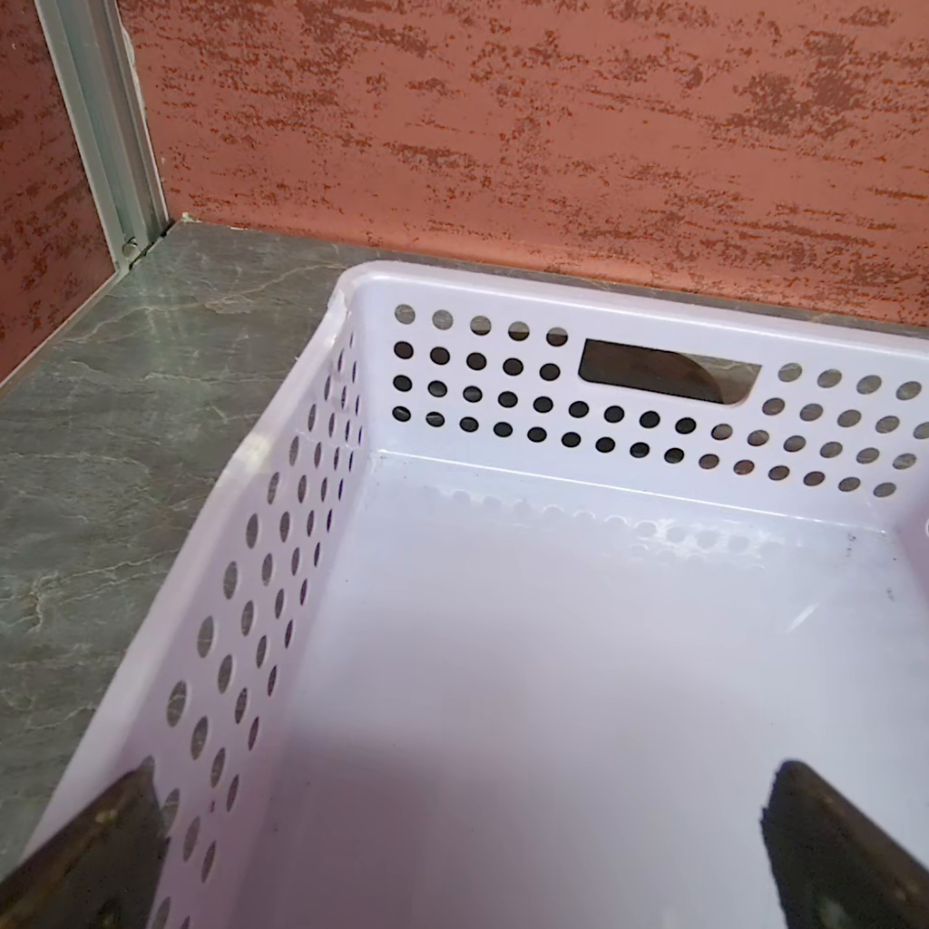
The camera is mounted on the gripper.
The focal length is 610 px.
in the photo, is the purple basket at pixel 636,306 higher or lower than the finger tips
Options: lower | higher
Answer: higher
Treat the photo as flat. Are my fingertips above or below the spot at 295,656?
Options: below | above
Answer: below
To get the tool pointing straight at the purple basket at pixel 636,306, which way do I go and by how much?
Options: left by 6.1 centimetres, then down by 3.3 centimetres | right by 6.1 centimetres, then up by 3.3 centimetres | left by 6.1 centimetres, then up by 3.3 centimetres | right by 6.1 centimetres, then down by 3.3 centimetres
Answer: right by 6.1 centimetres, then up by 3.3 centimetres
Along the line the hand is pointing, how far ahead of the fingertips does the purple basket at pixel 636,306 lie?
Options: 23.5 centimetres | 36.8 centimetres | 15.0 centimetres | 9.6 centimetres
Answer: 15.0 centimetres
